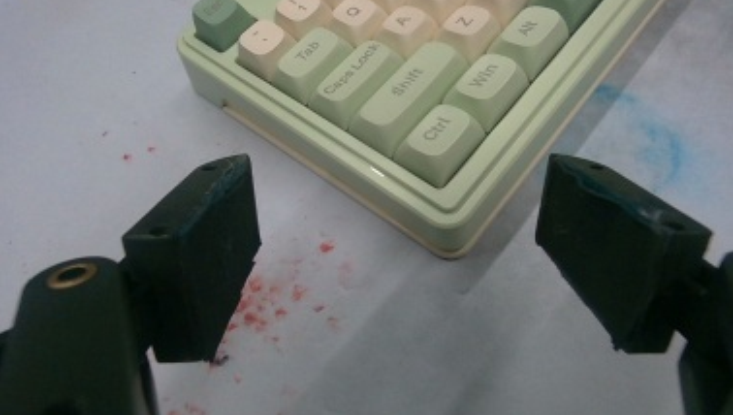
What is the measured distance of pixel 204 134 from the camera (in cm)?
18.5

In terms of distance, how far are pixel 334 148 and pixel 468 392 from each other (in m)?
0.081

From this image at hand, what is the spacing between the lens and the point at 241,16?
161mm

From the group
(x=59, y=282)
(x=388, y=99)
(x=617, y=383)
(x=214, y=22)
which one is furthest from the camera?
(x=214, y=22)

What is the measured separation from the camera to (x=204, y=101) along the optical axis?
0.195 meters

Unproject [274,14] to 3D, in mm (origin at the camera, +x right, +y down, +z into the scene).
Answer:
(-34, -72, 157)

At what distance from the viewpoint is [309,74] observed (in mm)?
141

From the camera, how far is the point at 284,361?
129mm

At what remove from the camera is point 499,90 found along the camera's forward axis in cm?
12.2

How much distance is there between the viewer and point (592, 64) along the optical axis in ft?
0.430

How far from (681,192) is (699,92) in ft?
0.133

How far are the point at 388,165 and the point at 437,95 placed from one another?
0.089 ft

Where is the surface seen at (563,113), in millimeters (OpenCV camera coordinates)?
(63, -30, 133)

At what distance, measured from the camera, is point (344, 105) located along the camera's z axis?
5.24 inches

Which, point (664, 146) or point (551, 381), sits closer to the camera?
point (551, 381)

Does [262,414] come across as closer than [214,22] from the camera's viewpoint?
Yes

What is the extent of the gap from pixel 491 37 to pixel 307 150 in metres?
0.072

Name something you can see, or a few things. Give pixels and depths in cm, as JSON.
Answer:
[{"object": "Ctrl key", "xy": [437, 142], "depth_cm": 11.8}]
